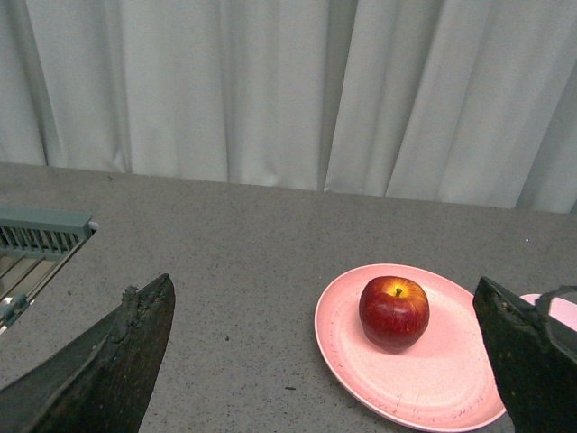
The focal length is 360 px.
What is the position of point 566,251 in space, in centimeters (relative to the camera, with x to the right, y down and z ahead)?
(48.9, 5.1, 62.4)

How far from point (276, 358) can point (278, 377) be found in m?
0.023

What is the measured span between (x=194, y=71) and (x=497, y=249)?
617 mm

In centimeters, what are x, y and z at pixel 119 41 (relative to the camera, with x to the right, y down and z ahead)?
(-30.1, -32.2, 63.7)

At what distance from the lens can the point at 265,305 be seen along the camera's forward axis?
1.560 feet

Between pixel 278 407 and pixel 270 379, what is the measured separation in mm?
32

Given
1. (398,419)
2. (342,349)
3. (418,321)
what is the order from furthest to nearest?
(342,349), (418,321), (398,419)

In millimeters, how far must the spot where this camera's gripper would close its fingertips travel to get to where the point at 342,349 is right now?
343

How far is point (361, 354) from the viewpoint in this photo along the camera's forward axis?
413mm

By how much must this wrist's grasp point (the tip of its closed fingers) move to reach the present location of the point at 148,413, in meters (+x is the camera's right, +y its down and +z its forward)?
(-0.146, 0.168, 0.245)

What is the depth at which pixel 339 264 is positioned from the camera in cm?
55.5

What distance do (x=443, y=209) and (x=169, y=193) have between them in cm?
54.3

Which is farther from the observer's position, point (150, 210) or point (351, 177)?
point (351, 177)

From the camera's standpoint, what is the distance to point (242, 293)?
1.611 feet

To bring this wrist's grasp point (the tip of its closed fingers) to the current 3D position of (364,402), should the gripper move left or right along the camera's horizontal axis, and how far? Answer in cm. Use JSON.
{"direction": "right", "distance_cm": 6.3}

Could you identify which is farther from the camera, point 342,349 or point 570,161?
point 570,161

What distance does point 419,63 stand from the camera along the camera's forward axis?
61.0 cm

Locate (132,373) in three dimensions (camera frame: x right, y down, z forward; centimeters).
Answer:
(-3.4, 3.3, 7.7)

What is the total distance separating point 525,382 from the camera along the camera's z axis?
8.0 centimetres

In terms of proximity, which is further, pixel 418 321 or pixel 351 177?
pixel 351 177

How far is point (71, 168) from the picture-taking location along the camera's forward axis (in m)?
0.770

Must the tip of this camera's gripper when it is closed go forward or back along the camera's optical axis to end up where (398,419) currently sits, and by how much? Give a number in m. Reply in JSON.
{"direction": "forward", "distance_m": 0.226}

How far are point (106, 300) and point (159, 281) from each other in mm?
434

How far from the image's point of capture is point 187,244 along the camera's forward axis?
57.5 centimetres

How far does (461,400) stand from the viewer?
14.70 inches

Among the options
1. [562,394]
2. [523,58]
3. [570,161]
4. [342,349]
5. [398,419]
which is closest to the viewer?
[562,394]

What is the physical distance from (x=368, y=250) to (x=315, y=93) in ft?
0.960
